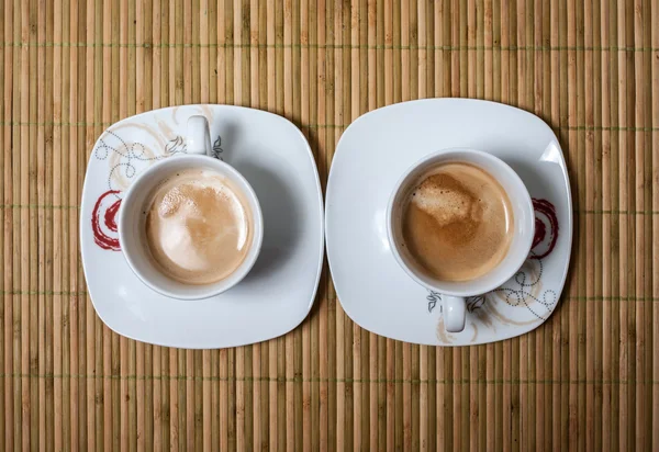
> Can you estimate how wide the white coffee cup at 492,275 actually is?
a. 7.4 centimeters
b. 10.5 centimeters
a. 7.4 centimeters
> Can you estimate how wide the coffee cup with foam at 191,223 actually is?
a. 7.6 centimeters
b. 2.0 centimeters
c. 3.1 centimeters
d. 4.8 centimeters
a. 7.6 centimeters
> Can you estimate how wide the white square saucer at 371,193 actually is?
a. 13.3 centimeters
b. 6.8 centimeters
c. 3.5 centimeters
a. 13.3 centimeters
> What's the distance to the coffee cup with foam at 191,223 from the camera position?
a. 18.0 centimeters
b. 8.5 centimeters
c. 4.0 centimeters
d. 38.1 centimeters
d. 38.1 centimeters
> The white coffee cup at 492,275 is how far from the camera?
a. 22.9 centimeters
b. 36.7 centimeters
b. 36.7 centimeters
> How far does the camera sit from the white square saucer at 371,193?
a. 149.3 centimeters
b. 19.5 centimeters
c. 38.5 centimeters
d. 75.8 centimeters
c. 38.5 centimeters
